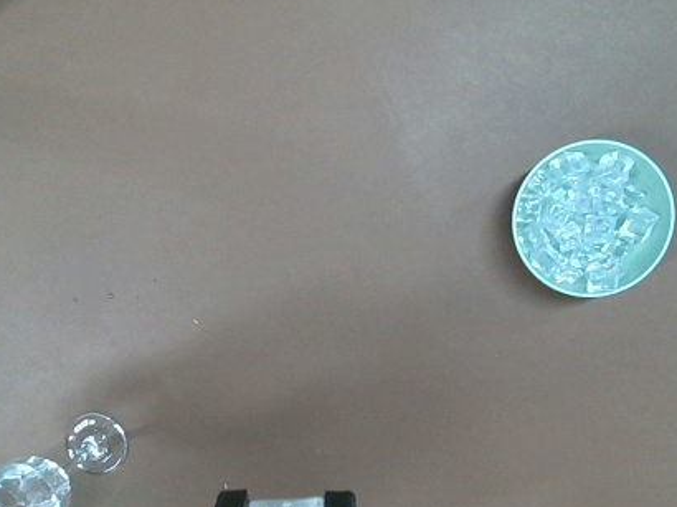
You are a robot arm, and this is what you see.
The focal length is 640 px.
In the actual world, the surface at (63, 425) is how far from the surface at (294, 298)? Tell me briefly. The surface at (63, 425) and the surface at (294, 298) are 29.4cm apart.
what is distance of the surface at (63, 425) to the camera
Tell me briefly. The camera is separated from the surface at (63, 425) by 67.6cm.
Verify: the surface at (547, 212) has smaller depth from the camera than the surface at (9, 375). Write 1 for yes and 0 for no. 1
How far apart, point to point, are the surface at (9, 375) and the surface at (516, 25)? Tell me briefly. Measured point to point, the surface at (9, 375) and the surface at (516, 25) are 62.5cm apart.
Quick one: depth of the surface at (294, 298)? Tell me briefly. From the viewpoint of this photo, the surface at (294, 298) is 63.7cm away.
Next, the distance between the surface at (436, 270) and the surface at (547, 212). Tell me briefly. A string stretched from the surface at (436, 270) to the surface at (547, 212) would measure 11.4cm.
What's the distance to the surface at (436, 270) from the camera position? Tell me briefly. The distance from the camera to the surface at (436, 270) is 62.0cm.
